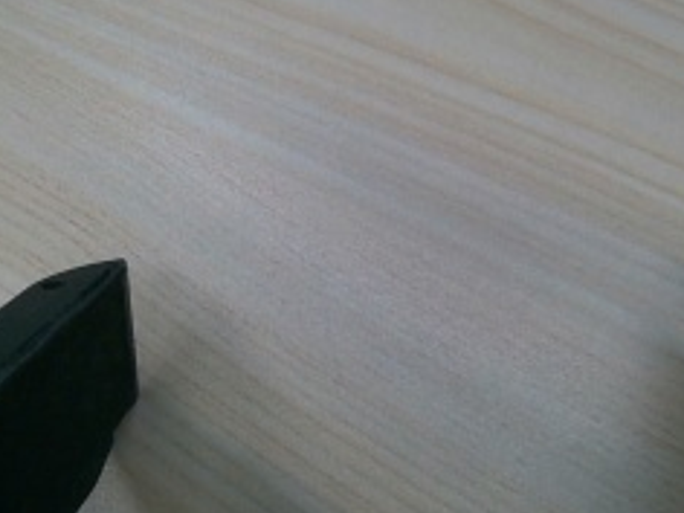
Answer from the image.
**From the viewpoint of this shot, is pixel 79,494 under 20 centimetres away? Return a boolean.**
true

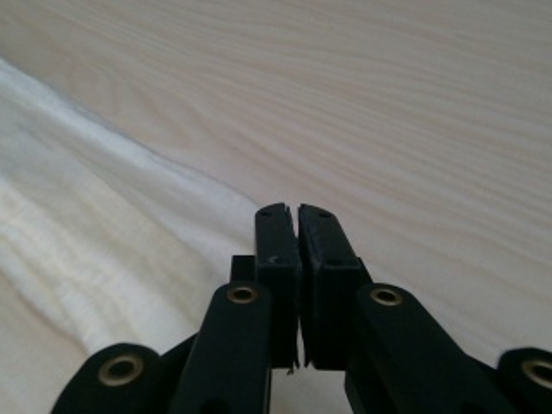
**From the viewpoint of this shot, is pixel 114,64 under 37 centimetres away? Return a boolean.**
true

